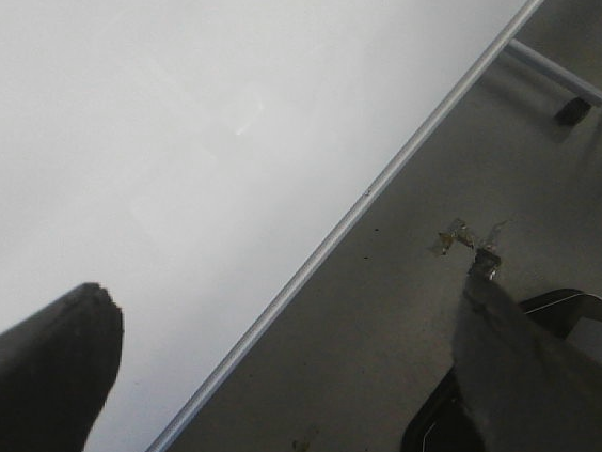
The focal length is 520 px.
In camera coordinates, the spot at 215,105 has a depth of 34.6 centimetres.
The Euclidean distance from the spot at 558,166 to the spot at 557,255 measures 20.3 centimetres.
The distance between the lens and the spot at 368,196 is 48.5 centimetres.
